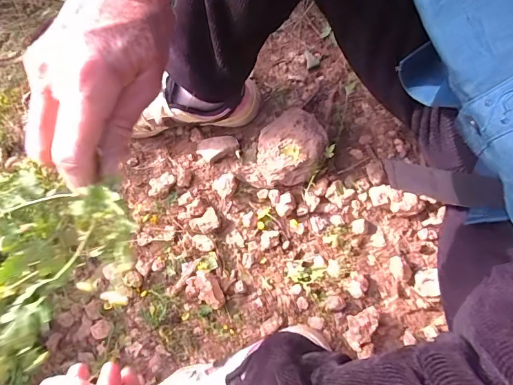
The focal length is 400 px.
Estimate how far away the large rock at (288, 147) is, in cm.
56.1
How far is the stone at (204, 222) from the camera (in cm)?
58.3
